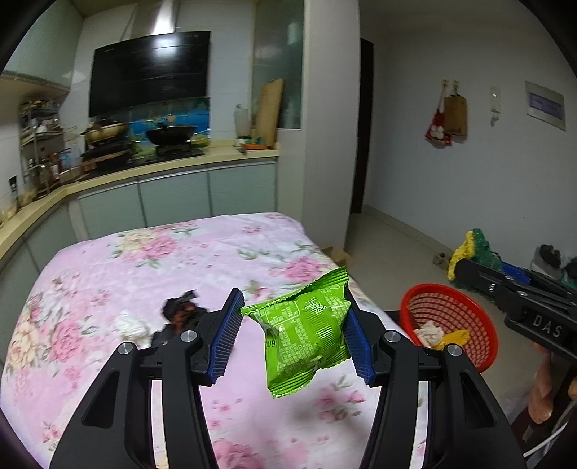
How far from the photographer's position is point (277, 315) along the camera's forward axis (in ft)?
0.328

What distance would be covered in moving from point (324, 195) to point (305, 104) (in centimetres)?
45.3

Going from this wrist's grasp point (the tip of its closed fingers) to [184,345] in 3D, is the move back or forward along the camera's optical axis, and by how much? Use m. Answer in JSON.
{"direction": "back", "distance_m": 0.065}

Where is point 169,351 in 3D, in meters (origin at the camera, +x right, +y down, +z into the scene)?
(-0.040, 0.038, 0.061)

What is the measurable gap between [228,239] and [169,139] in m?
0.950

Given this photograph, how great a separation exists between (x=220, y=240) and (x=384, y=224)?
6.948ft

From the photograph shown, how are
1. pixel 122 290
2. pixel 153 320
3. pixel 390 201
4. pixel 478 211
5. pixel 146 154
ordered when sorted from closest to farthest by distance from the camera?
pixel 153 320 → pixel 122 290 → pixel 146 154 → pixel 478 211 → pixel 390 201

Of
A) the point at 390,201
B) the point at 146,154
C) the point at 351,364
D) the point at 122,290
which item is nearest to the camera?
the point at 351,364

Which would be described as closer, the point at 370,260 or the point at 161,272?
the point at 161,272

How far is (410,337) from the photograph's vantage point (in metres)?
0.243

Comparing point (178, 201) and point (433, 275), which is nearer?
point (178, 201)

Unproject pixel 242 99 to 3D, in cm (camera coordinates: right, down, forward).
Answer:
(-33.9, -103.9, 138.2)

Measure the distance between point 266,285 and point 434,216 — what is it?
1.994m

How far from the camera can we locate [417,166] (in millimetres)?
1754

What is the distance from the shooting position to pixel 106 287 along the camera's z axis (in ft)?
0.928

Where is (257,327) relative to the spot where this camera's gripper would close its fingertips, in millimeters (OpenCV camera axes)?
(-38, 74, 130)

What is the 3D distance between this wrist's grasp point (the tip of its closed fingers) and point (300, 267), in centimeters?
23.8

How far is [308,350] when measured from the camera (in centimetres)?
8.9

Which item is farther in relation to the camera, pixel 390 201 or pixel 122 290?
pixel 390 201

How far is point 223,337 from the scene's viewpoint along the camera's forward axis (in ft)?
0.263

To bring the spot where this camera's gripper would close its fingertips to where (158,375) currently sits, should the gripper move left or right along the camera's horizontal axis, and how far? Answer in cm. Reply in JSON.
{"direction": "left", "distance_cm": 4.6}

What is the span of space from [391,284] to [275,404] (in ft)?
4.584

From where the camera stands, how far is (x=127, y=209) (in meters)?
0.882

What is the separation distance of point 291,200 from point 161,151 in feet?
2.741

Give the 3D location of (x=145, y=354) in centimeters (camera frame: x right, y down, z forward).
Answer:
(-5.5, 4.4, 6.4)

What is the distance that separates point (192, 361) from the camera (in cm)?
6.2

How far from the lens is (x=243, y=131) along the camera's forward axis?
140.7 cm
